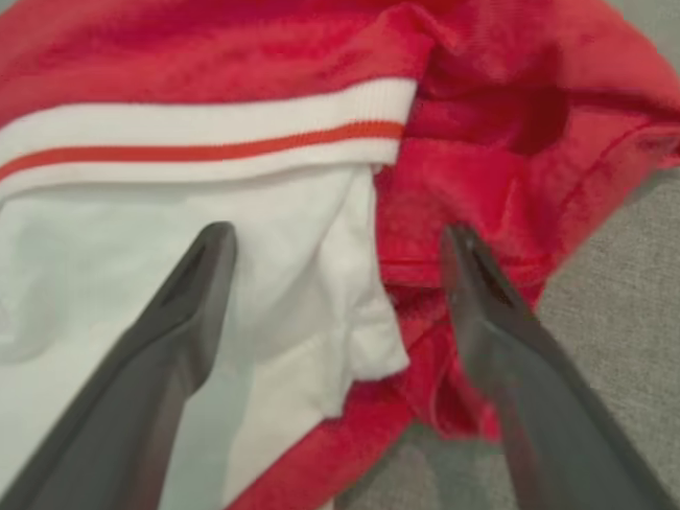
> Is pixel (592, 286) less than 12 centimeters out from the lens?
nope
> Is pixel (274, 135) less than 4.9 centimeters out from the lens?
nope
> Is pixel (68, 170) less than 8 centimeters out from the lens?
nope
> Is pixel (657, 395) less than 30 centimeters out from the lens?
yep
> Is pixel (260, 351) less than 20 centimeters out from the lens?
yep
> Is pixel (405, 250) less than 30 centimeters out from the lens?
yep
